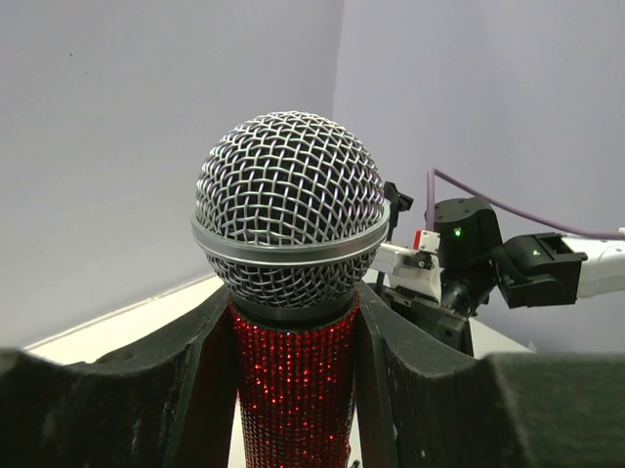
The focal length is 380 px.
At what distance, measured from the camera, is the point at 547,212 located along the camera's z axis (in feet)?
2.517

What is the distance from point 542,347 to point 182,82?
0.950 meters

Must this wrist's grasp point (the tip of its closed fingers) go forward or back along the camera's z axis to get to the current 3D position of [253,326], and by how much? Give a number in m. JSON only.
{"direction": "back", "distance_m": 0.047}

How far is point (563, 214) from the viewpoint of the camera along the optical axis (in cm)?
74.8

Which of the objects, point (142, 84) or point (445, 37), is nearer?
point (142, 84)

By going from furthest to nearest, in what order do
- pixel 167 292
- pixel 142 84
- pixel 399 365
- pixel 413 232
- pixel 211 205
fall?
pixel 413 232 → pixel 167 292 → pixel 142 84 → pixel 211 205 → pixel 399 365

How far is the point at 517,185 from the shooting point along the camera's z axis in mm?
793

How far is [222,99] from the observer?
0.800 metres

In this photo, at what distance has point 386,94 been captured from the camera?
3.074 feet

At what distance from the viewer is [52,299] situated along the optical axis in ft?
2.317

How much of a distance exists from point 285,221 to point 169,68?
73.3 cm

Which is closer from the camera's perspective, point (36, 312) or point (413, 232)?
point (36, 312)

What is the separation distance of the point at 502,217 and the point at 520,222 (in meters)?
0.037

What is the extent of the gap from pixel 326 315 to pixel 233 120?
0.812 m

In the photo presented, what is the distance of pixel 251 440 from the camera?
0.126m

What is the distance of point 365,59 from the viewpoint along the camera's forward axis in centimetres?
94.6

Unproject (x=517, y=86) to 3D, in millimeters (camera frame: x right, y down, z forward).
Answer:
(394, -298, 738)

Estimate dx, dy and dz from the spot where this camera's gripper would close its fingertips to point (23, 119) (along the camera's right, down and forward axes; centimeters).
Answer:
(-43.1, -19.8, 41.9)

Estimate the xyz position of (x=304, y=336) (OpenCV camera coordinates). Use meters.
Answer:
(-0.003, 0.026, 0.101)

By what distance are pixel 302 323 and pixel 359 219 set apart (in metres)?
0.032

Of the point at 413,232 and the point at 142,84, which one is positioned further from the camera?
the point at 413,232

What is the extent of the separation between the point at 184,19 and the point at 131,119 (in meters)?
0.202

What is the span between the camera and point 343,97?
102.6 cm

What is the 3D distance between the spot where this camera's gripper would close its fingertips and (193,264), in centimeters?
82.5

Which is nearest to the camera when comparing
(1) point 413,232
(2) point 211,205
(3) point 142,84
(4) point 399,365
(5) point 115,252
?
(4) point 399,365

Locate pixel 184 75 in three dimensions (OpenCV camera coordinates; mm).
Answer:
(-248, -310, 720)

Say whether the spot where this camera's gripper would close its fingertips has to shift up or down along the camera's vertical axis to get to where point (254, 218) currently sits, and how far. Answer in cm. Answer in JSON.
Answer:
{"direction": "up", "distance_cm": 2.3}
